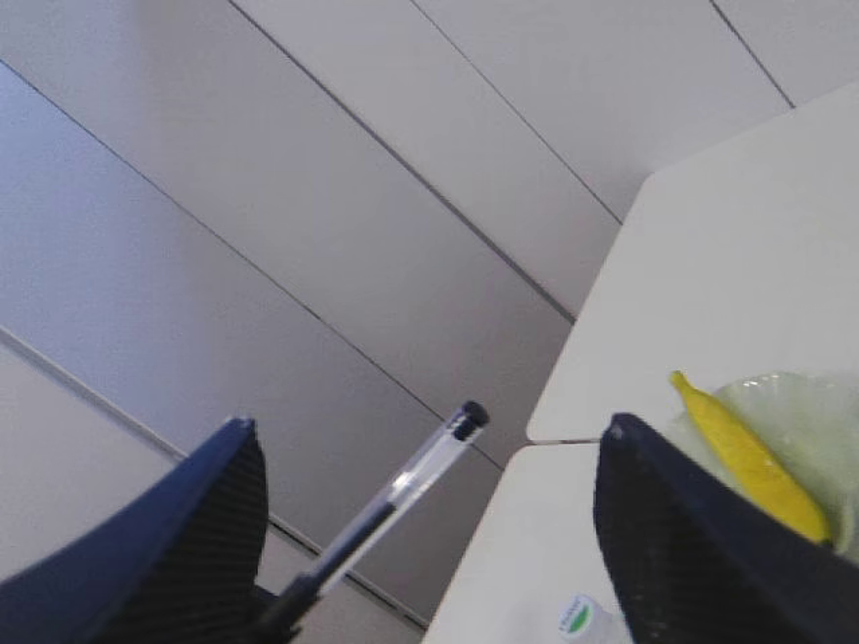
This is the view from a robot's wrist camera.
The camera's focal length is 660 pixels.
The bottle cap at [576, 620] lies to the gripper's right.
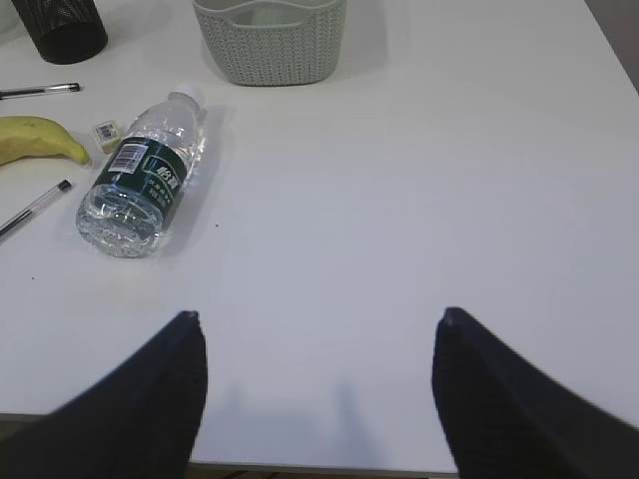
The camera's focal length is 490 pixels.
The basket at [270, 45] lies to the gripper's left.
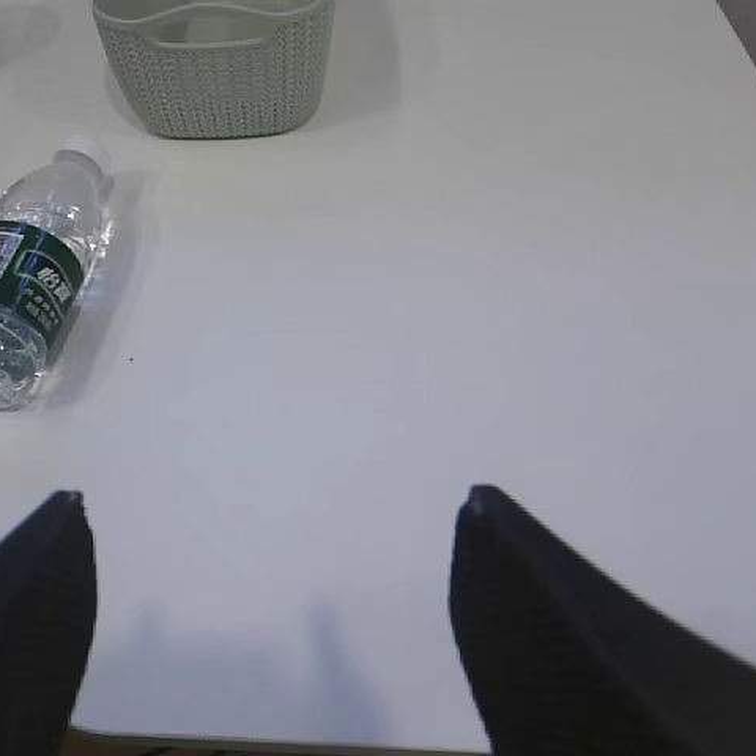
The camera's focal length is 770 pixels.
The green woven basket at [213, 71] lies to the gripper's left.
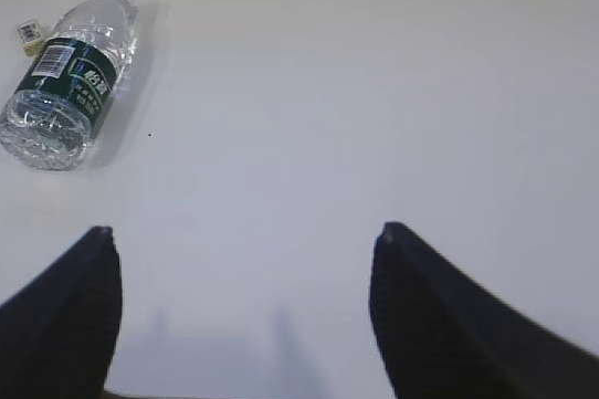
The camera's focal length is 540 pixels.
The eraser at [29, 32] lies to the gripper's left.
